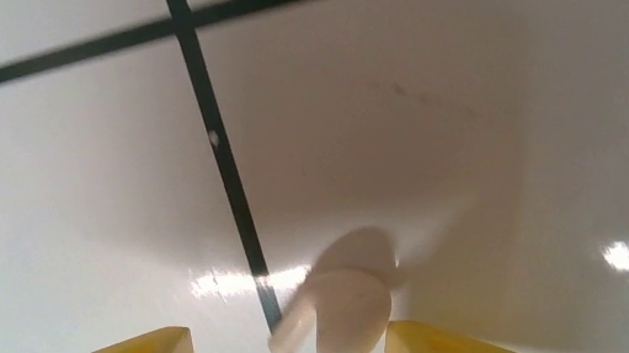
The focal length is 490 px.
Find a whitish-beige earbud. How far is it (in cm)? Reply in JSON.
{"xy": [348, 301], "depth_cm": 9.4}
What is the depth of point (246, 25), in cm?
8.4
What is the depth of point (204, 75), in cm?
8.9
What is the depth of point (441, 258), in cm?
9.0
